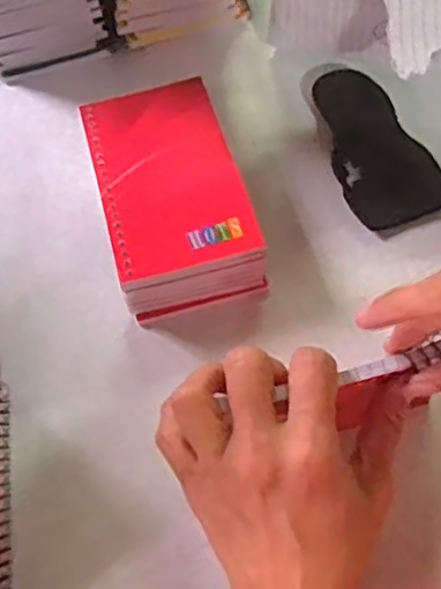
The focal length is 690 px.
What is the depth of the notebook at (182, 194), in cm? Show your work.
Opposite edges: (140, 92), (187, 274)
Real span ≈ 11.2 cm
Span in pixels = √((187 − 140)² + (274 − 92)²) = 188 px
Distance = focal length × real span ÷ span in pixels = 690 × 11.2 ÷ 188 = 41.1 cm
